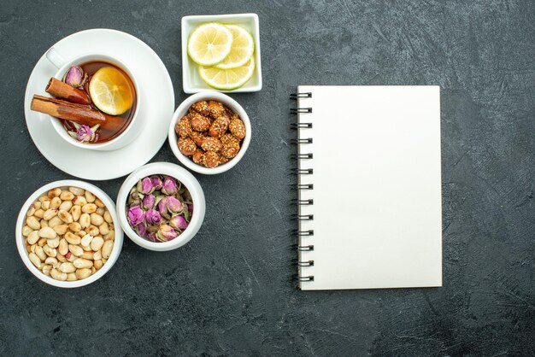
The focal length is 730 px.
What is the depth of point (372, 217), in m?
0.77
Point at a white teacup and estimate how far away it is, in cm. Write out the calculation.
Position in the image: (134, 119)
Endpoints: (53, 48), (125, 145)
Size in pixels = √((125 − 53)² + (145 − 48)²) = 121 px
Physical size ≈ 11.5 cm
Distance from the camera = focal length × physical size / size in pixels = 730 × 11.5 / 121 = 69.4 cm
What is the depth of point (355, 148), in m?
0.77
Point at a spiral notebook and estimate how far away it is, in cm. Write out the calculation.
Position in the image: (368, 186)
Endpoints: (367, 87), (370, 287)
Size in pixels = √((370 − 367)² + (287 − 87)²) = 200 px
Physical size ≈ 21.0 cm
Distance from the camera = focal length × physical size / size in pixels = 730 × 21.0 / 200 = 76.7 cm
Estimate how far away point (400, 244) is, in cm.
77.5
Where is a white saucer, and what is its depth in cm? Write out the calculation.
Position in the image: (149, 96)
Endpoints: (63, 170), (145, 43)
Size in pixels = √((145 − 63)² + (170 − 43)²) = 151 px
Physical size ≈ 15.0 cm
Distance from the camera = focal length × physical size / size in pixels = 730 × 15.0 / 151 = 72.5 cm
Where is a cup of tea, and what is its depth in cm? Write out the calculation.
Position in the image: (99, 100)
Endpoints: (80, 55), (120, 148)
Size in pixels = √((120 − 80)² + (148 − 55)²) = 101 px
Physical size ≈ 9.6 cm
Distance from the camera = focal length × physical size / size in pixels = 730 × 9.6 / 101 = 69.4 cm
